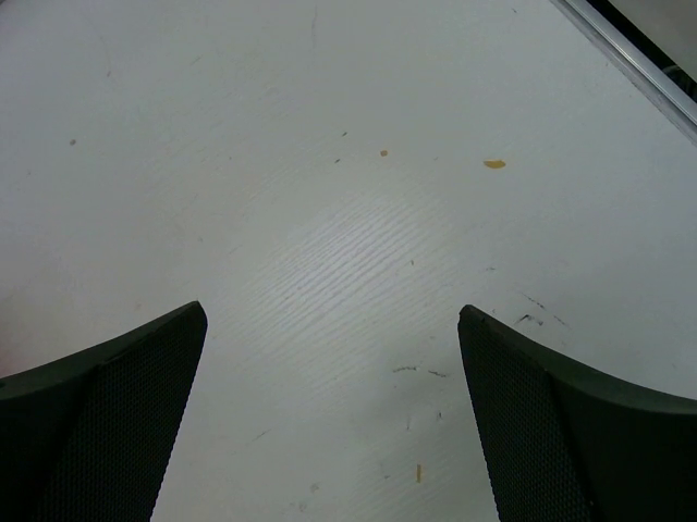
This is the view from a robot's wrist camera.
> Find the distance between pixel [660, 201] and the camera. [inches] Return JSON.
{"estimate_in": 10.3}
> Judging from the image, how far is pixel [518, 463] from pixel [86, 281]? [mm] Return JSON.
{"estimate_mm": 380}
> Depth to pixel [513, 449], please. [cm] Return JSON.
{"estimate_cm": 10.3}
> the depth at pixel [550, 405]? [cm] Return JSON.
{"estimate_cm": 8.4}
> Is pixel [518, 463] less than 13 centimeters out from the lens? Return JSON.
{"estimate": true}
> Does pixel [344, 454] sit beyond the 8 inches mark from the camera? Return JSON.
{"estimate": true}
